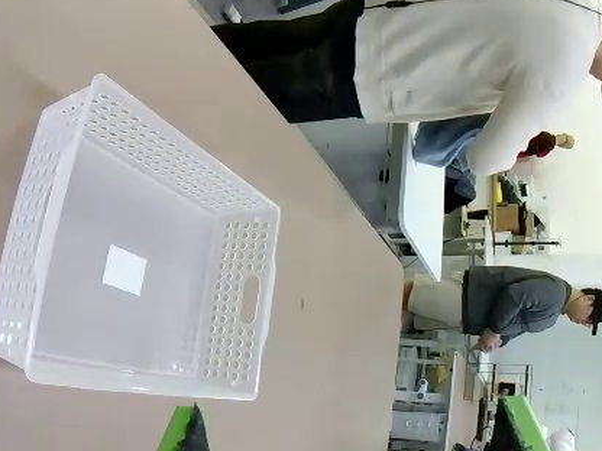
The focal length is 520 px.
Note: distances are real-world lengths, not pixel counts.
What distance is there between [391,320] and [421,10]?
68.6 cm

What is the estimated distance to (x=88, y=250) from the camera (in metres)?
0.42

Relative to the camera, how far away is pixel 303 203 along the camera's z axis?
78.9 cm

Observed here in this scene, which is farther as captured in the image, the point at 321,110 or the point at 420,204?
the point at 420,204

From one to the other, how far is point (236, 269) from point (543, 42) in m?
0.75

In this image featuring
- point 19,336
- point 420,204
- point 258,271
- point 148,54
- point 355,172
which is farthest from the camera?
point 355,172

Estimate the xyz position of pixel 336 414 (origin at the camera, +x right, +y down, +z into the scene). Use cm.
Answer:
(6.0, 33.1, 87.8)

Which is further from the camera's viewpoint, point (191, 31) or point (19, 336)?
point (191, 31)

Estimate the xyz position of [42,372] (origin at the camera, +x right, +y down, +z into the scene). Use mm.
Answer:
(-171, 94, 307)

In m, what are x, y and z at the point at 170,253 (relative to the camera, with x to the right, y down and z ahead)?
(-0.132, 0.027, 0.516)

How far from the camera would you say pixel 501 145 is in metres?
1.01

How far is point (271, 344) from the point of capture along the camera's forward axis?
69.2 cm

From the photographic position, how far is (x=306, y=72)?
43.11 inches

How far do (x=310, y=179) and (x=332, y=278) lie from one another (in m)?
0.18

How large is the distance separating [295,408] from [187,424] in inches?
25.96

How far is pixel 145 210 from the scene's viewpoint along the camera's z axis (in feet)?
1.60

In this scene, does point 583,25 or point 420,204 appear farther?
point 420,204

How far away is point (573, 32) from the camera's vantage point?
878mm

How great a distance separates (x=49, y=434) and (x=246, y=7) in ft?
5.91

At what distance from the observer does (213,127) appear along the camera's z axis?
0.59 meters

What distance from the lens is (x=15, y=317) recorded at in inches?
11.99

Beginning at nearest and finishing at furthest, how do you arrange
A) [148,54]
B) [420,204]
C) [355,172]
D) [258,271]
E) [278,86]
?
1. [148,54]
2. [258,271]
3. [278,86]
4. [420,204]
5. [355,172]

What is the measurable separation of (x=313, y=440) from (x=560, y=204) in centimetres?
362.6
